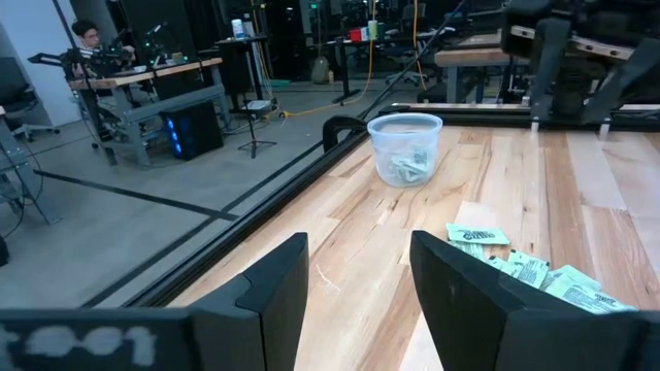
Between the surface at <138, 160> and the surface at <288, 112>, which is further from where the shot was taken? The surface at <288, 112>
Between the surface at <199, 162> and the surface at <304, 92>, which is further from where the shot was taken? The surface at <304, 92>
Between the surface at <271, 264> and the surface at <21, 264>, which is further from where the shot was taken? The surface at <21, 264>
